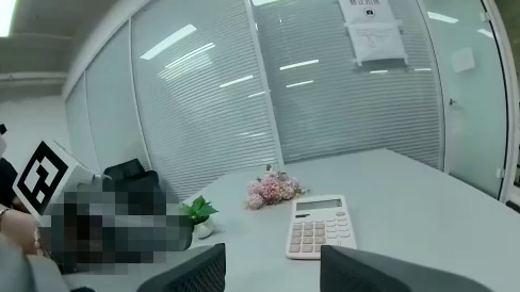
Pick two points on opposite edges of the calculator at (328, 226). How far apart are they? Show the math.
Actual span ≈ 12.0 cm
Edges: (289, 229), (351, 225)
Span in the image = sqrt((351 - 289)^2 + (229 - 225)^2) = 62 px
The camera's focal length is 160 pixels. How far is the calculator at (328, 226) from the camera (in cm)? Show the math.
Distance = focal length * actual span / span in the image = 160 * 12.0 / 62 = 31.0 cm
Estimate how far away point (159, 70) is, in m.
0.994
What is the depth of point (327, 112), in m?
0.882
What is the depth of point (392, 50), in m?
0.687
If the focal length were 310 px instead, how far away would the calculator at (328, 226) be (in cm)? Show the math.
Distance = focal length * actual span / span in the image = 310 * 12.0 / 62 = 60.0 cm
